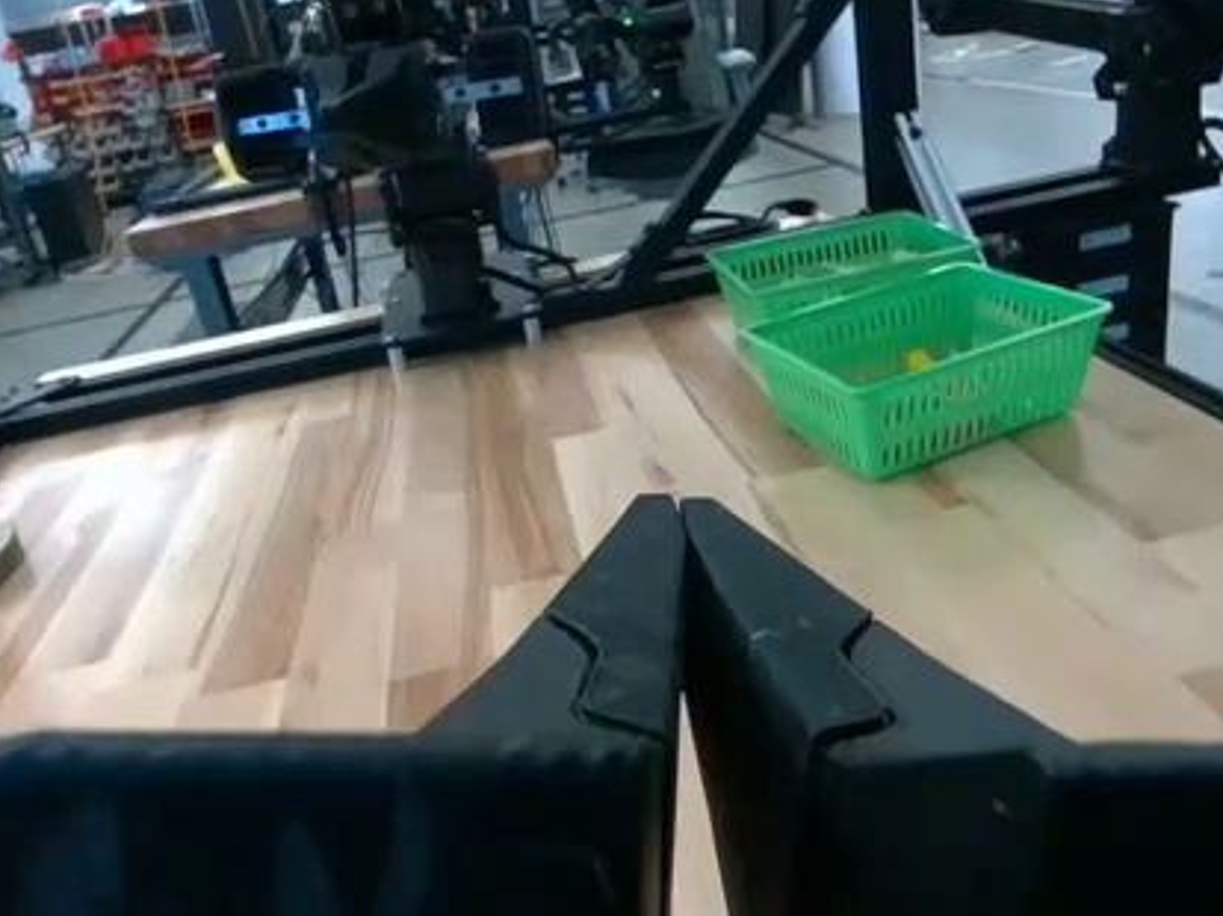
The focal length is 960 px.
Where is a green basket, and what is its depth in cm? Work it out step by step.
Location: (1008, 394)
Opposite edges: (782, 413), (1107, 313)
Size in the image = sqrt((1107 - 782)**2 + (413 - 313)**2) = 340 px
Actual size ~ 16.7 cm
Distance from the camera = focal length * actual size / size in the image = 960 * 16.7 / 340 = 47.2 cm
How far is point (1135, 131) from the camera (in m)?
0.79
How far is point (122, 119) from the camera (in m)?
3.94
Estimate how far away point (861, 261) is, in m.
0.69
